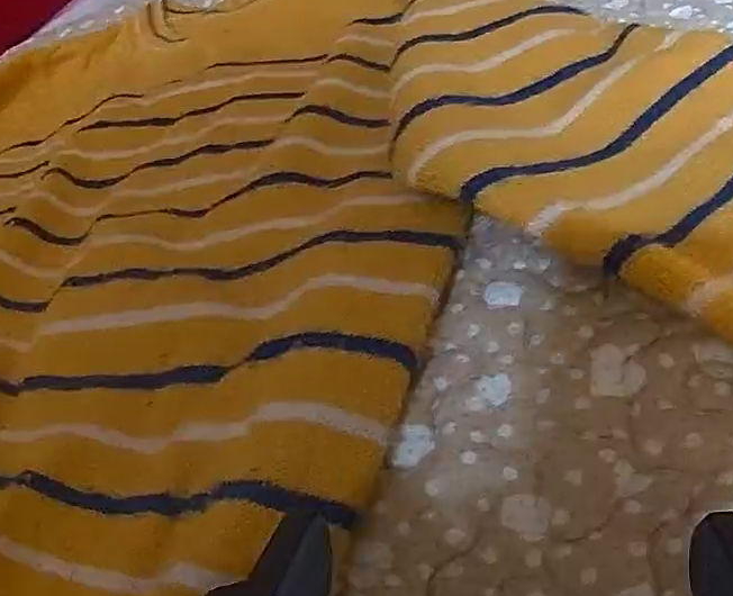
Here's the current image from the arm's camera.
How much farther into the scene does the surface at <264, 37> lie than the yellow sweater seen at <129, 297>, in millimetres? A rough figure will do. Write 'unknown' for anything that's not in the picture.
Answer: 149
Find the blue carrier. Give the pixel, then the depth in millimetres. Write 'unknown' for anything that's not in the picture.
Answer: unknown
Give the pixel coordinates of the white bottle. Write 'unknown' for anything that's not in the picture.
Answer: unknown
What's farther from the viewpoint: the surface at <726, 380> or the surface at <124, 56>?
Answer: surface at <124, 56>
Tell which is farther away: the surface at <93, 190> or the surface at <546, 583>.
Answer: surface at <93, 190>
